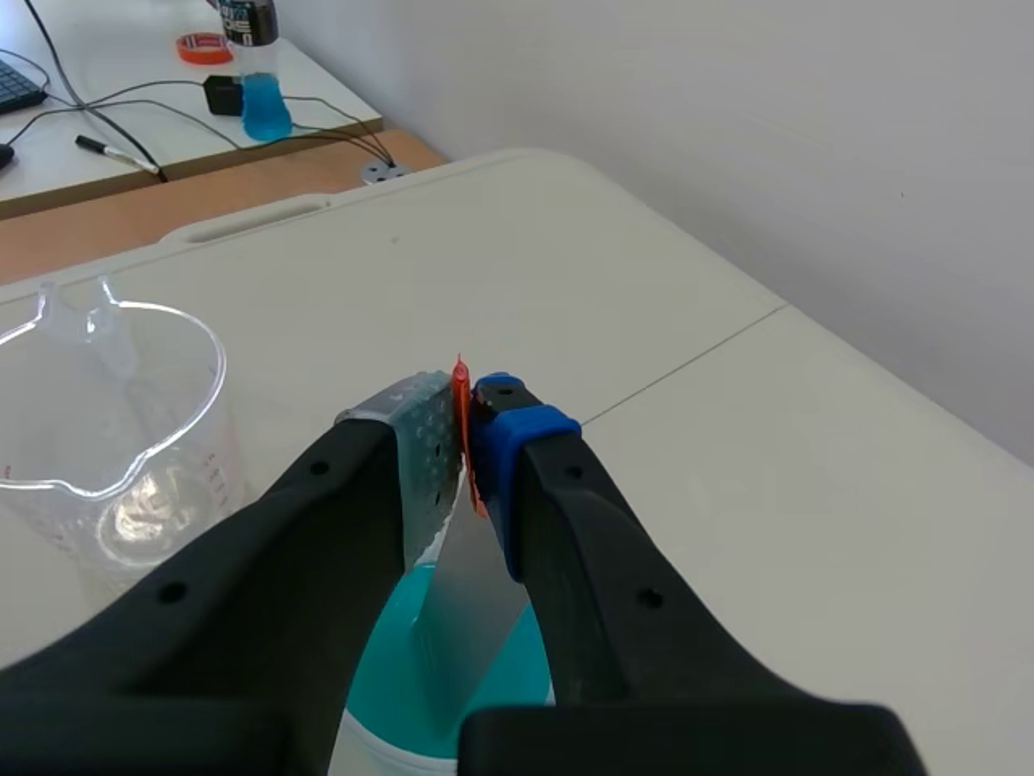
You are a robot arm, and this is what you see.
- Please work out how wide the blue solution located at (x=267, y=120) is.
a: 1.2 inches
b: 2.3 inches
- b
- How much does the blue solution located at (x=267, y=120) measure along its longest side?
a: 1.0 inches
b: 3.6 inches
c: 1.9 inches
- b
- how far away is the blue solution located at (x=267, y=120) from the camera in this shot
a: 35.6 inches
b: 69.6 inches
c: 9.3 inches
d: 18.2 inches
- a
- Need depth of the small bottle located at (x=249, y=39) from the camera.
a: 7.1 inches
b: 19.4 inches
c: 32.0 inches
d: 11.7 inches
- c
